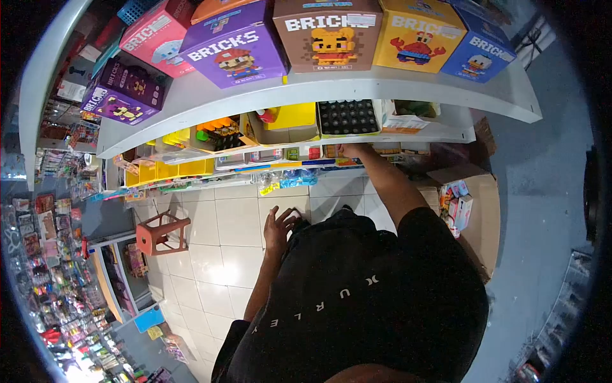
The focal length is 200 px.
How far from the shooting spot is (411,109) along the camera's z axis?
0.271m

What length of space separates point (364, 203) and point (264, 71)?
1.311 meters

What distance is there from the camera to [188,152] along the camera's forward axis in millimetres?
438

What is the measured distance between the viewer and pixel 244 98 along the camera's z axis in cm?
20.0

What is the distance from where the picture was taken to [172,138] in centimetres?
39.0

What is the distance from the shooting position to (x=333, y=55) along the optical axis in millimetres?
142

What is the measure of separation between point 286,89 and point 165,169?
86.7 centimetres

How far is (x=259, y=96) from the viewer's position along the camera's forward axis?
0.198m

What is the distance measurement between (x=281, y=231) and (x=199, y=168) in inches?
20.28

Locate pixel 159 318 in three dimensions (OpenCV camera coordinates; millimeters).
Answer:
(-1858, 1630, 1704)

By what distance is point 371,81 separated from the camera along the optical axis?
0.167 metres

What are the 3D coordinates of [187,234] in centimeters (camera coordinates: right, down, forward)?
(-108.7, 37.7, 164.5)

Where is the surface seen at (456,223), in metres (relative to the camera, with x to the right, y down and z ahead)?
(0.794, 0.143, 0.749)

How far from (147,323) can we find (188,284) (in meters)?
1.089

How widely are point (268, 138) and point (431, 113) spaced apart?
1.135 ft

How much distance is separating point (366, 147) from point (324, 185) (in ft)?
2.802

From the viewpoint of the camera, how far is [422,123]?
312 mm

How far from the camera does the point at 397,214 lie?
362 mm
